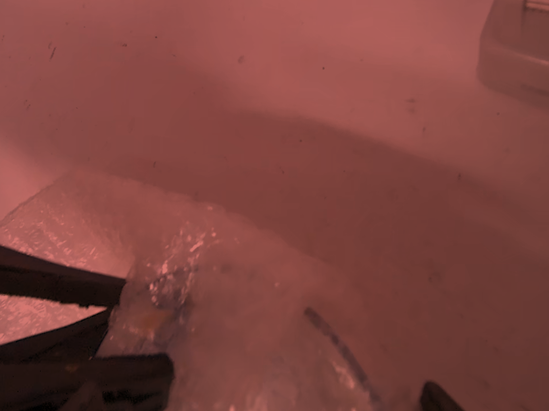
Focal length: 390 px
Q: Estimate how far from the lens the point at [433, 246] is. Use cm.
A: Around 13.8 centimetres.
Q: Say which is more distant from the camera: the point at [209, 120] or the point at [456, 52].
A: The point at [209, 120].
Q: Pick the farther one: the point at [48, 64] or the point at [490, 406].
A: The point at [48, 64].
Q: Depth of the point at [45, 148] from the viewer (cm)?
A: Around 27.3 centimetres.
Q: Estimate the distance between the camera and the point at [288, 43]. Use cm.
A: Around 17.8 centimetres.
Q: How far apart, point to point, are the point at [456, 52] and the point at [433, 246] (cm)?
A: Around 6.6 centimetres.
